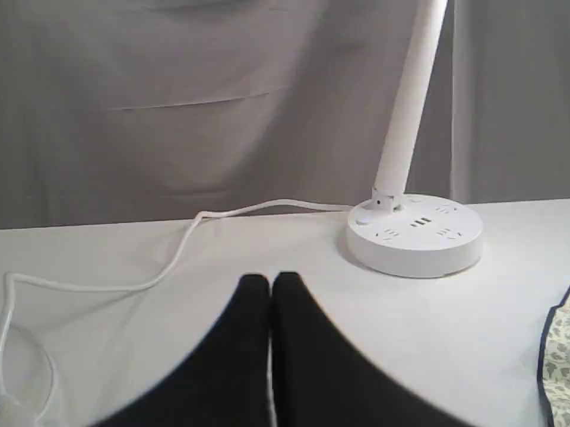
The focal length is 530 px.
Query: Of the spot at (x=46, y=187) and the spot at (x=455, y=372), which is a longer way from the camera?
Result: the spot at (x=46, y=187)
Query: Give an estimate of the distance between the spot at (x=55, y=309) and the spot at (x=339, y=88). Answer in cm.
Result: 106.4 cm
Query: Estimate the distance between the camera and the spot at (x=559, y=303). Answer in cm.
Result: 50.7 cm
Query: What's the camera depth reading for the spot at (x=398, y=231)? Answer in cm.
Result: 58.3 cm
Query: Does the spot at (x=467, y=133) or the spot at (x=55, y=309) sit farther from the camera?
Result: the spot at (x=467, y=133)
